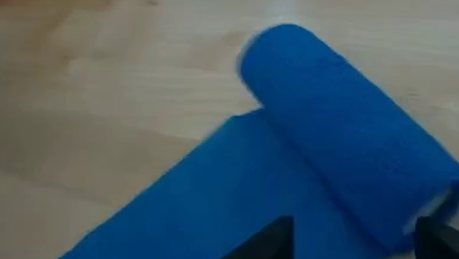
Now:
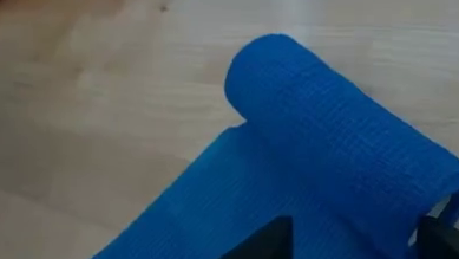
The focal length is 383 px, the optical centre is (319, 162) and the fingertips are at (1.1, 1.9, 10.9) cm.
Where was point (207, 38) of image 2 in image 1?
[196, 29]
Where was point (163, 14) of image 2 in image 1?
[152, 8]
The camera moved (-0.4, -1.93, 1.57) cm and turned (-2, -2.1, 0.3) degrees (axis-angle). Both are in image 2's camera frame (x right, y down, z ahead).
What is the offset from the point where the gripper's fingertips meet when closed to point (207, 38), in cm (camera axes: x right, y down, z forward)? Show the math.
Match in image 1: (196, 29)
Lens distortion: small
Corrected for the turn = (196, 29) rotated by (2, 2.1, -0.3) degrees = (209, 16)
Parallax in y = 16 - 38 = -22 px
Pixels from centre = 16 - 162 = -146 px
Depth = (focal length * move down - pixels from centre * move ahead) / parallax = (383 * (-1.93) - (-146) * 1.57) / (-22) = (-739.19 - (-229.22)) / (-22) = -509.97 / (-22) = 23.2 cm
Right of the camera = (x - centre x) * depth / focal length = (207 - 319) * 23.2 / 383 = -6.8 cm
Down from the camera = (y - centre y) * depth / focal length = (38 - 162) * 23.2 / 383 = -7.5 cm
From the fingertips = (right, down, depth) - fingertips = (-6.8, -7.5, 23.2) - (1.1, 1.9, 10.9) = (-7.9, -9.4, 12.3) cm
If I closed now, would that point be between the fingertips? no
